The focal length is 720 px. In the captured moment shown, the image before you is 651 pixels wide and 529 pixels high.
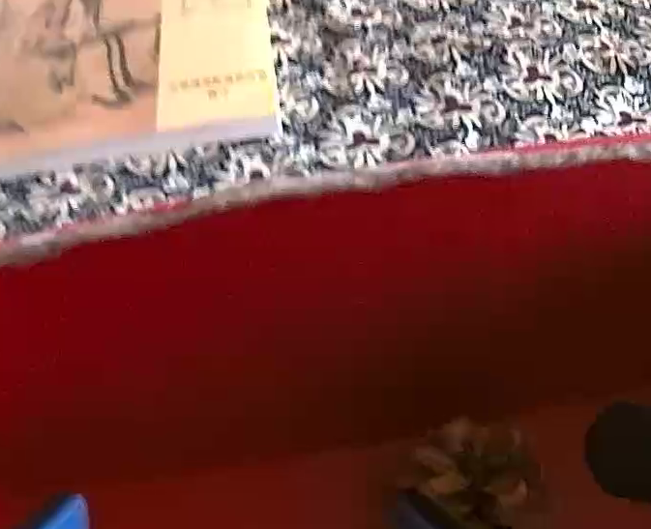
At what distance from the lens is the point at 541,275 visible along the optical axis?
0.529 feet

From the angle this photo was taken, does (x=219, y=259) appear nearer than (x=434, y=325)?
Yes

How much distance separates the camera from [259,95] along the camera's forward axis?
1.031ft

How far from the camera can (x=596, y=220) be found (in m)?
0.148

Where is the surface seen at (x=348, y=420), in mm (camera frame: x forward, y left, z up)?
(203, -7, -44)

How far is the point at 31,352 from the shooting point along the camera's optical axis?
0.494 ft

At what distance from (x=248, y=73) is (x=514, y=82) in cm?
12.5

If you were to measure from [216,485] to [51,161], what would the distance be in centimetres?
17.3

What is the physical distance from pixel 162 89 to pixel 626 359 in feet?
0.751

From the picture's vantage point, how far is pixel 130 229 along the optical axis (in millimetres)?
129

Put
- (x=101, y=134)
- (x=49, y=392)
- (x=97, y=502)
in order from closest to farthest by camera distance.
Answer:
(x=49, y=392), (x=97, y=502), (x=101, y=134)

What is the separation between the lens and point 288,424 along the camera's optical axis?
20.0 centimetres

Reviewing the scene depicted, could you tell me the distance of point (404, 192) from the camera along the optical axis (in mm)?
134

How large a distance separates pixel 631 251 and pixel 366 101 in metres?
0.190

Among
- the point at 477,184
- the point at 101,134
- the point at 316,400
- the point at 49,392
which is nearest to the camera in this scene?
the point at 477,184

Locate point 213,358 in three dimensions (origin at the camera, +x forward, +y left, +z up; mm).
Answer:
(166, 26, -22)

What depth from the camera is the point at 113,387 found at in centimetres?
16.8

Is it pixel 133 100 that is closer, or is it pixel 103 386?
pixel 103 386

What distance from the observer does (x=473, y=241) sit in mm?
148

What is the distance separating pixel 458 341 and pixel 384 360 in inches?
0.76

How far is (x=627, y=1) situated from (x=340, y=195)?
0.328m

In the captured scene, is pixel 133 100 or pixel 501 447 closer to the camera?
pixel 501 447

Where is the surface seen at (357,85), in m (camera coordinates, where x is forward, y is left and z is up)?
(0.332, -0.016, 0.084)
